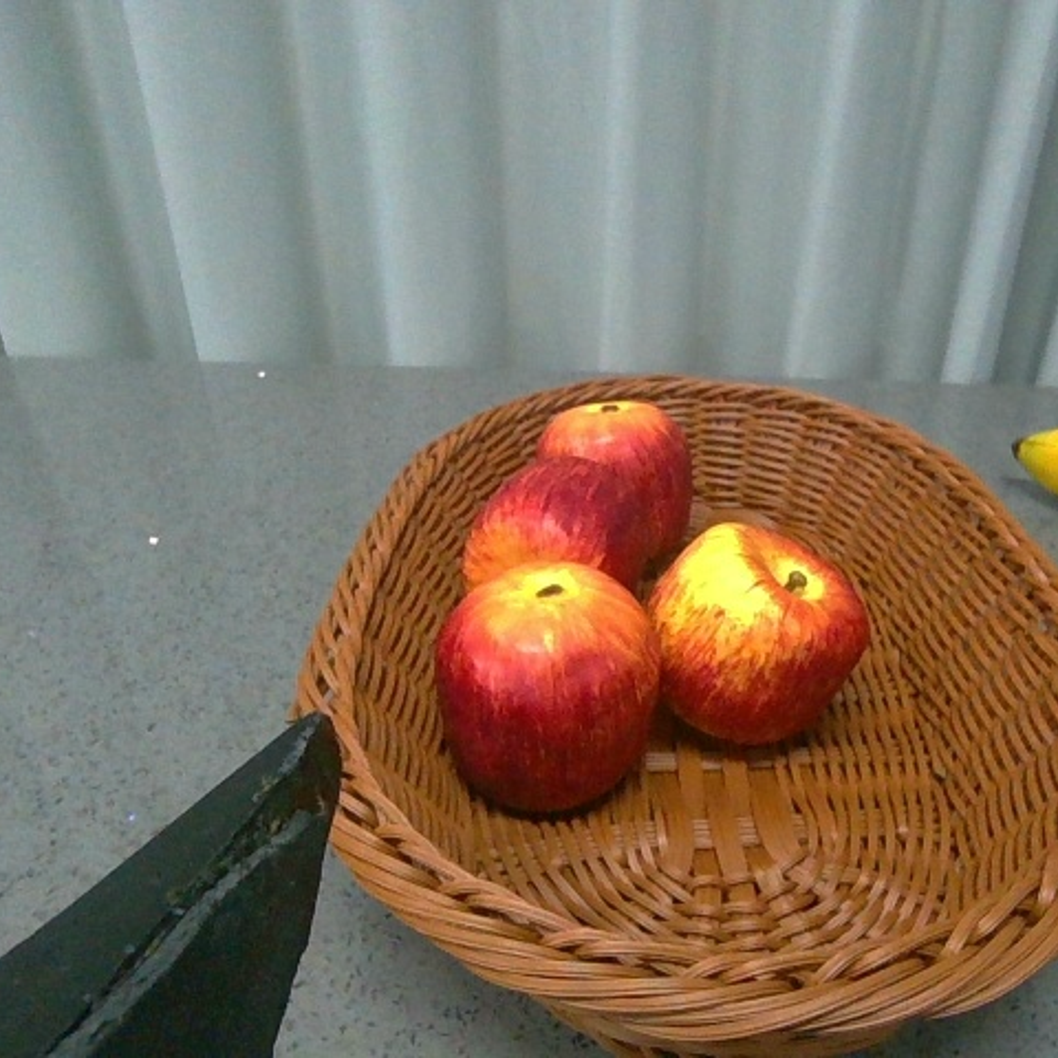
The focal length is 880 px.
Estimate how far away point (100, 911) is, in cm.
6.8
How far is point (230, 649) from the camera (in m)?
0.351
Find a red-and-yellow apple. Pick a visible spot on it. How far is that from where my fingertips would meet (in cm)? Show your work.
Where the fingertips would meet: at (691, 727), depth: about 10.2 cm
Red-and-yellow apple: at (549, 651), depth: about 23.8 cm
Forward = object depth - fingertip depth = 23.8 - 10.2 = 13.6 cm
Right of the fingertips: about -2.6 cm
Down from the fingertips: about 0.8 cm
Distance = sqrt(forward^2 + right^2 + down^2) = sqrt(13.6^2 + (-2.6)^2 + 0.8^2) = 13.9 cm
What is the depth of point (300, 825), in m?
0.088
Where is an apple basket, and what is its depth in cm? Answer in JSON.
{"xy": [832, 887], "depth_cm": 24.2}
